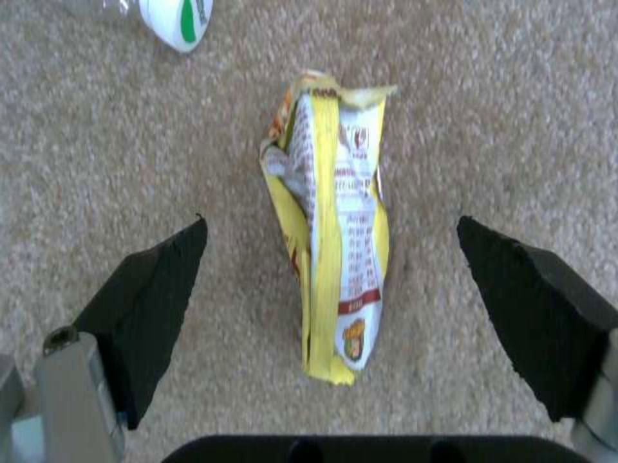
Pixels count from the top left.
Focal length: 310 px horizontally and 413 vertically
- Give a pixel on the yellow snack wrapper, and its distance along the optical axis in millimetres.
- (x=334, y=245), 125 mm
